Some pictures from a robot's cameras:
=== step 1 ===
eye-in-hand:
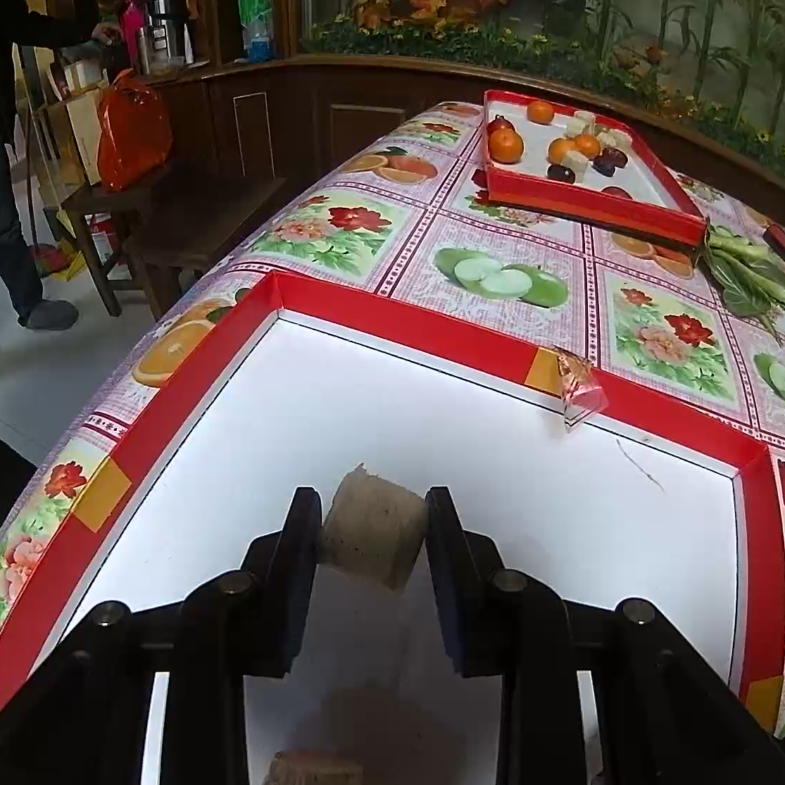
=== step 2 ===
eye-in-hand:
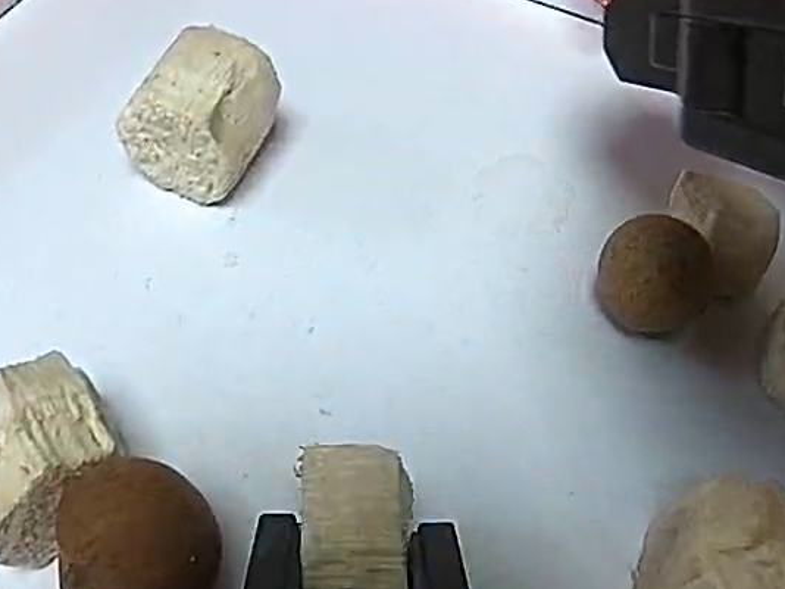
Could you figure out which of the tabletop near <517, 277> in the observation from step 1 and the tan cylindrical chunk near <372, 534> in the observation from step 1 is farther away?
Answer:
The tabletop lies farther out.
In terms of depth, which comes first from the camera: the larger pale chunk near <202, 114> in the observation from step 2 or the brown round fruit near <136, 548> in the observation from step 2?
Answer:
The nearer one is the brown round fruit.
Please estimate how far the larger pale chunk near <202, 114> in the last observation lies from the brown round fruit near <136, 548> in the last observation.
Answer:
About 8.1 centimeters apart.
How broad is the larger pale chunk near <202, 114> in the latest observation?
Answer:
2.7 centimeters wide.
